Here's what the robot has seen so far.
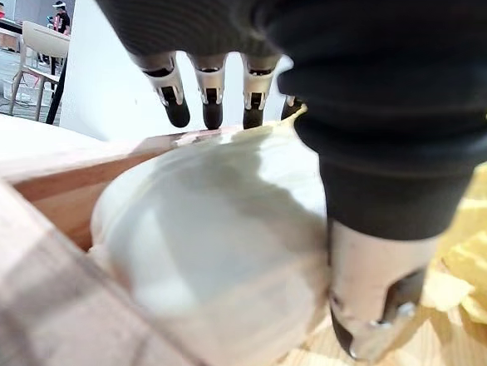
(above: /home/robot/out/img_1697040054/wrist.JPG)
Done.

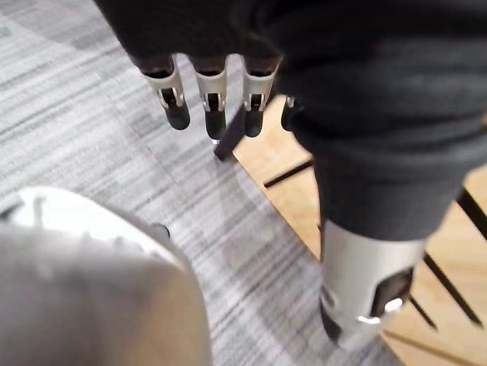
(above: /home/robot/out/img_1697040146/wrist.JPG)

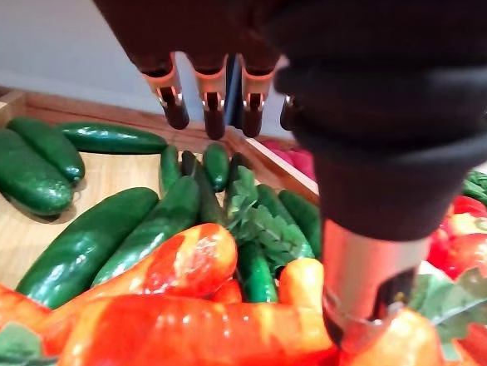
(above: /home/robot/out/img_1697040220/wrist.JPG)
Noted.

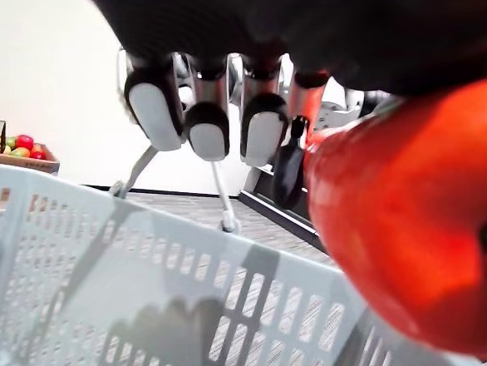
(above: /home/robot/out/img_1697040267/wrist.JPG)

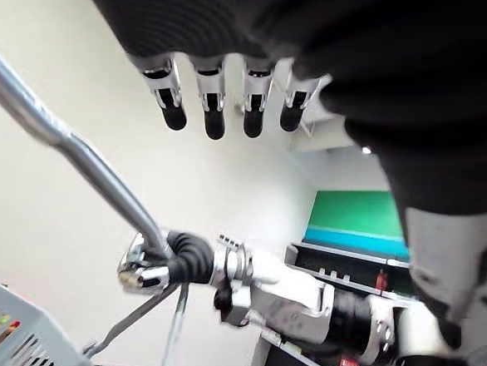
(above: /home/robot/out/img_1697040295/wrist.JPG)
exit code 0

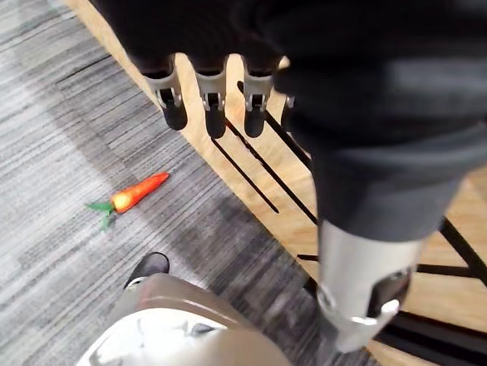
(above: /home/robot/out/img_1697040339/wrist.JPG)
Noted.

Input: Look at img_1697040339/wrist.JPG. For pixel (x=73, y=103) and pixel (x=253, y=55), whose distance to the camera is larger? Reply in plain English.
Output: My answer is pixel (x=73, y=103).
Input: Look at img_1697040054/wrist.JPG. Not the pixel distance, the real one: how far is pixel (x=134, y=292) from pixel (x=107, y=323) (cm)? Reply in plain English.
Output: Close to 1.3 cm.
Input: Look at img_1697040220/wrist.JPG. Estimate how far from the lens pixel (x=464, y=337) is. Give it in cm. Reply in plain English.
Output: Around 16.9 cm.
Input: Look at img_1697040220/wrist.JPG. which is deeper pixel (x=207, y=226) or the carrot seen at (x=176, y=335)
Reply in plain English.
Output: Pixel (x=207, y=226) is further away.
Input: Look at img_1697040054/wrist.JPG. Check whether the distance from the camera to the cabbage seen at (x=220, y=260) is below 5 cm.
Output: no
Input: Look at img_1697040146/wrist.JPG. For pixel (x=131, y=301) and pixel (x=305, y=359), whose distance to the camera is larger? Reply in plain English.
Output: Looks like pixel (x=305, y=359).
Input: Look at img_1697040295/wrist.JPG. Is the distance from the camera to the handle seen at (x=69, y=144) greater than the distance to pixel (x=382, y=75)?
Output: yes
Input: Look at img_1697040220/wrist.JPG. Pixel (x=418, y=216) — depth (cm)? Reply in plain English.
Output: 6.1 cm from the camera.
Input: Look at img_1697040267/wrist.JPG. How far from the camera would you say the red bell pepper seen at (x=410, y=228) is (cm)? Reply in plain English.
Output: 5.7 cm from the camera.
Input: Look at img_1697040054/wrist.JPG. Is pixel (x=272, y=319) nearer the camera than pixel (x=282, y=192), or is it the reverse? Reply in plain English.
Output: pixel (x=272, y=319)
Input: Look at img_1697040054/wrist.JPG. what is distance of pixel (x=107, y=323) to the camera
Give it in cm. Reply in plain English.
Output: It's about 6.2 cm away.
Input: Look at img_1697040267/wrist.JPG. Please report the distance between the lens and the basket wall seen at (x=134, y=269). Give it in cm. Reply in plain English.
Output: About 21.9 cm.
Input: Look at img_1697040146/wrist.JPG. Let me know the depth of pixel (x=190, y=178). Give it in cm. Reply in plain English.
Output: Looks like 65.2 cm.
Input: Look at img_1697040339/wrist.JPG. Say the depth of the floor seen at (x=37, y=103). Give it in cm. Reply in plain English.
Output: Approximately 61.2 cm.
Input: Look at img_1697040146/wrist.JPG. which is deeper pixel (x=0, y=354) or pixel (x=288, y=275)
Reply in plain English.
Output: The farther one is pixel (x=288, y=275).
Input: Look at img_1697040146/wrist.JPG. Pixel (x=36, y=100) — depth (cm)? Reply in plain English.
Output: Its depth is about 59.3 cm.
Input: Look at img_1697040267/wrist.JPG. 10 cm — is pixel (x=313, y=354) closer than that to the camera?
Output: no
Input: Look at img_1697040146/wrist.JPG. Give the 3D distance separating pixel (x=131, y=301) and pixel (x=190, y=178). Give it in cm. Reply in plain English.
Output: The distance is about 53.0 cm.
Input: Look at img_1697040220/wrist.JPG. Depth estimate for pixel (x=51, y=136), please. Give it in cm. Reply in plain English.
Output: Roughly 32.3 cm.
